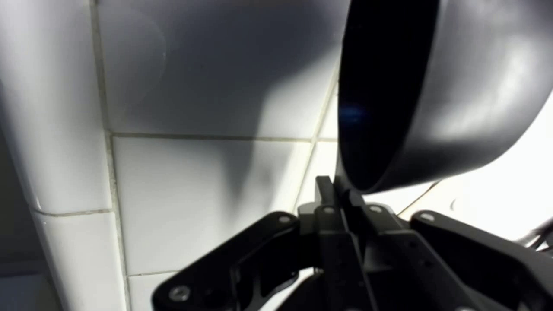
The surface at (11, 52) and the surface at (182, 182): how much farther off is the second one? 6.0 cm.
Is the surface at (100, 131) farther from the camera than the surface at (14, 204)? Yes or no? No.
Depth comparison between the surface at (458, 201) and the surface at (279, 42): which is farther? The surface at (458, 201).
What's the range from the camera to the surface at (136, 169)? 16.0 cm.
